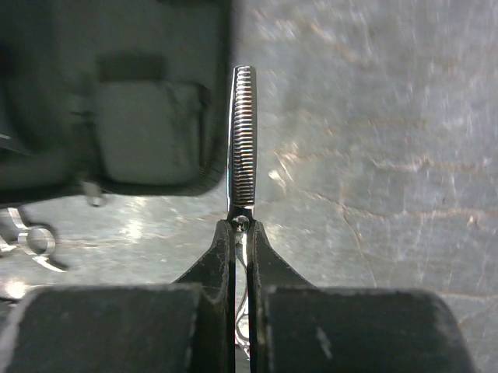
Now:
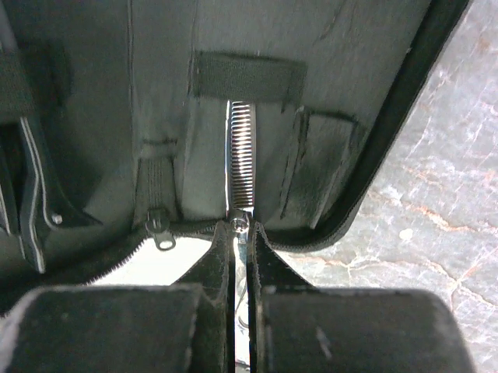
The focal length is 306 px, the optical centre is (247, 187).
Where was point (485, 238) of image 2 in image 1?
[334, 160]
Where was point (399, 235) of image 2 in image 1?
[269, 176]
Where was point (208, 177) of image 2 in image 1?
[123, 170]
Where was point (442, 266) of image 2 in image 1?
[318, 193]
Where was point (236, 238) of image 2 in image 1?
moved
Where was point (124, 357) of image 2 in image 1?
on the gripper
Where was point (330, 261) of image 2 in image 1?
hidden
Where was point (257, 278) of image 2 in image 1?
on the gripper
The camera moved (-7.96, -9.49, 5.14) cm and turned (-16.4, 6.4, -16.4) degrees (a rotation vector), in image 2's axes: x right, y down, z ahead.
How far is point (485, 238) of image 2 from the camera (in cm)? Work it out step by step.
In image 1: (334, 160)
Lens distortion: small
Without the rotation = (334, 160) rotated by (16.4, -6.4, 16.4) degrees = (319, 93)
Shift in x = 319 - 485 = -166 px
Pixels from centre = 319 - 247 = 72 px
Depth = (focal length · move right - pixels from centre · move ahead) / shift = (306 · (-7.96) - 72 · 5.14) / (-166) = (-2435.76 - 370.08) / (-166) = -2805.84 / (-166) = 16.9 cm
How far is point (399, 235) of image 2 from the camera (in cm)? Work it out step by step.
In image 1: (269, 176)
Lens distortion: small
Without the rotation = (269, 176) rotated by (16.4, -6.4, 16.4) degrees = (251, 88)
Shift in x = 251 - 399 = -148 px
Pixels from centre = 251 - 247 = 4 px
Depth = (focal length · move right - pixels from centre · move ahead) / shift = (306 · (-7.96) - 4 · 5.14) / (-148) = (-2435.76 - 20.56) / (-148) = -2456.32 / (-148) = 16.6 cm
